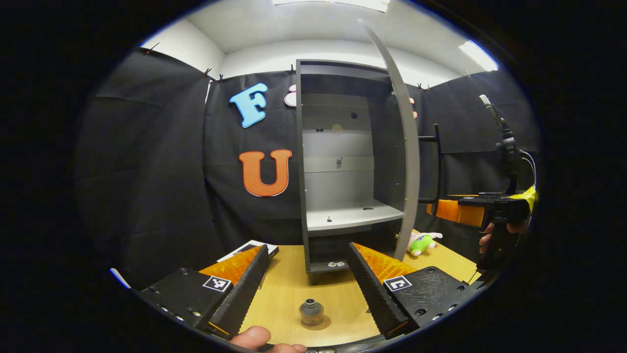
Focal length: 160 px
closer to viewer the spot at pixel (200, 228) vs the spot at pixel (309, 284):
The spot at pixel (309, 284).
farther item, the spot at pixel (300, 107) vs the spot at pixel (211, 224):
The spot at pixel (211, 224).
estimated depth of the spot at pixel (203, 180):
0.786 m.
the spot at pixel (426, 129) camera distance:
0.982 m.
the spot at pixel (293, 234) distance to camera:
0.886 m.
